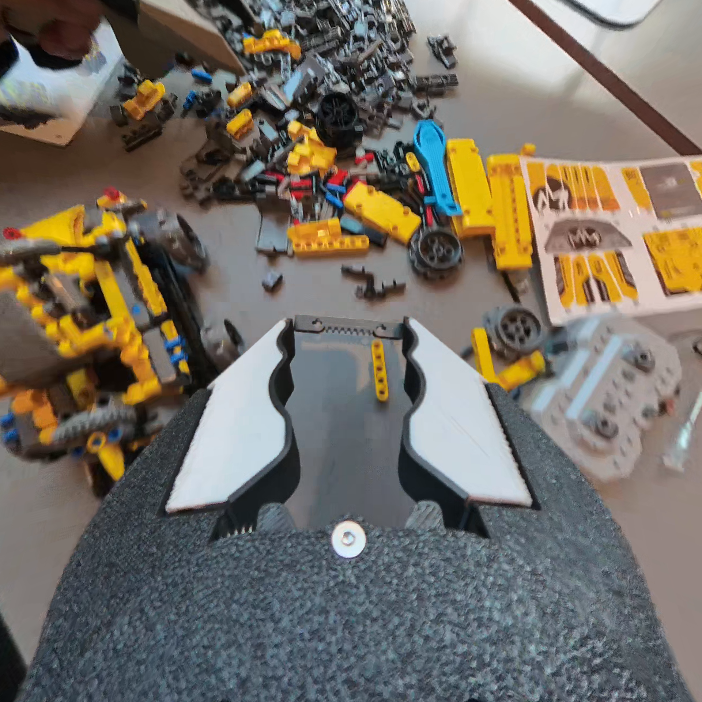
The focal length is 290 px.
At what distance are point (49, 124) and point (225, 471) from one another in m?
0.341

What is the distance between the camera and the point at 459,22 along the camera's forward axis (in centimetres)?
27.3

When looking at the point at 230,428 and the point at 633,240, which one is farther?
the point at 633,240

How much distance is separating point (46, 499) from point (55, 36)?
304 millimetres

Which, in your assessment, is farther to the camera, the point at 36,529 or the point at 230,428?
the point at 36,529

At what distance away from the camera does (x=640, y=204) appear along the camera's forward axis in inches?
9.31

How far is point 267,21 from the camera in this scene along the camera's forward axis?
0.255 m

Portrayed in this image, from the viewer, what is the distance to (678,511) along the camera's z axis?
19.1 centimetres

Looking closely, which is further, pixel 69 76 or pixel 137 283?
pixel 69 76

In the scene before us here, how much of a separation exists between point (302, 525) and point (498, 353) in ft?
0.572

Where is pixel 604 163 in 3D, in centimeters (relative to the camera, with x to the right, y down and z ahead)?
(20.7, -15.2, 24.0)

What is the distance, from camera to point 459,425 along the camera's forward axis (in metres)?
0.079

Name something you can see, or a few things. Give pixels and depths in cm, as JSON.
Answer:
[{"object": "half-built yellow vehicle", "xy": [95, 323], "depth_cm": 12.3}, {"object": "black toothed bar", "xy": [348, 327], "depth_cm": 14.7}, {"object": "short yellow beam", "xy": [380, 375], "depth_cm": 19.6}, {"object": "sticker sheet", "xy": [623, 231], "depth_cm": 23.0}]

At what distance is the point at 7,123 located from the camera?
0.765 feet

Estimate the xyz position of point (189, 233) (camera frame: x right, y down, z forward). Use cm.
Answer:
(-10.7, -7.8, 19.5)

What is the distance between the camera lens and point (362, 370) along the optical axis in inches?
8.04

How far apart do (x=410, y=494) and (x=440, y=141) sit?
264 mm

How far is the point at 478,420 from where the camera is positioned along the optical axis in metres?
0.081
